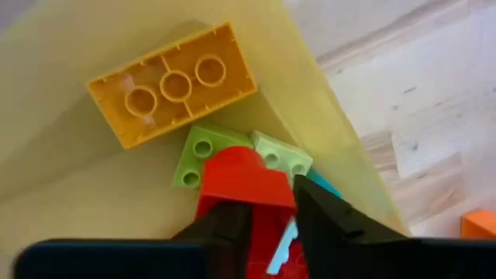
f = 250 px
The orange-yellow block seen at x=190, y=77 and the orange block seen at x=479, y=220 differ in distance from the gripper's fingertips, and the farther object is the orange block.
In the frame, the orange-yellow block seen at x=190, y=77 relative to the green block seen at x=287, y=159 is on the left.
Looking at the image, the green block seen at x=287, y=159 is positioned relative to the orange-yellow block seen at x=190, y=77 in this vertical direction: down.
